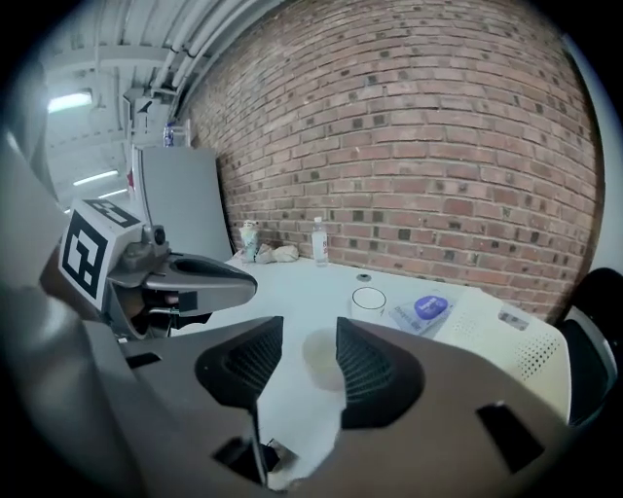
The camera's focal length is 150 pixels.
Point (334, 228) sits 62.8 centimeters from the camera.
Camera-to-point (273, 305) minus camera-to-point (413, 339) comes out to 37.9 centimeters.
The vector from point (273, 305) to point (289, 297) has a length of 6.5 centimeters.
